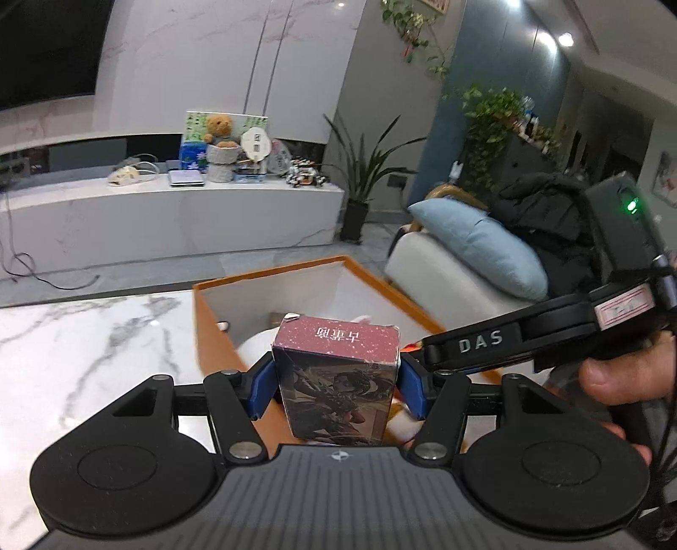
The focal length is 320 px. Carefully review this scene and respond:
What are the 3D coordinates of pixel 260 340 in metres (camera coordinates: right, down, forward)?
(-0.074, 0.052, 0.281)

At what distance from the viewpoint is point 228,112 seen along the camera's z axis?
1192 millimetres

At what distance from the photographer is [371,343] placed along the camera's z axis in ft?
0.400

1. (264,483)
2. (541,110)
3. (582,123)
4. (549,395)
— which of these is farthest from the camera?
(582,123)

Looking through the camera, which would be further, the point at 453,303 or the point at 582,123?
the point at 582,123

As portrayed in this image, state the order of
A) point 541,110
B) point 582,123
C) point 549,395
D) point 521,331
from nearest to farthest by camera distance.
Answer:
point 549,395
point 521,331
point 541,110
point 582,123

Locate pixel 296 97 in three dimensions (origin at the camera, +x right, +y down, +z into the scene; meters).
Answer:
(-0.212, -0.894, 1.310)

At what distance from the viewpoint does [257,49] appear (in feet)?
3.508

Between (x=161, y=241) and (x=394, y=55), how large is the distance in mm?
1532

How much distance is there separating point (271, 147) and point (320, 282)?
118.1 centimetres

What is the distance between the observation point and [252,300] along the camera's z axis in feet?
1.150

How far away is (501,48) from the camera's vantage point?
1.625 metres

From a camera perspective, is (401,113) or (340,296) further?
(401,113)

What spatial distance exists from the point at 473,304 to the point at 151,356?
2.156 ft

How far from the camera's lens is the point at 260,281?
1.127ft

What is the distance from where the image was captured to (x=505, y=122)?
179.8 centimetres

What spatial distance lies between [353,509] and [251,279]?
0.308 metres

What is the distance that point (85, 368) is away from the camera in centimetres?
27.6

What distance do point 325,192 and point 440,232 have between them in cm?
76.9

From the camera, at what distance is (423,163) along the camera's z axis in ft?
6.334

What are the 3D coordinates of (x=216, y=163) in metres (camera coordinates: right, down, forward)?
(-0.517, -0.505, 1.175)

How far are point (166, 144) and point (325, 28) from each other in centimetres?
92.5

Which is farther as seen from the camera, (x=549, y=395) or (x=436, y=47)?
(x=436, y=47)
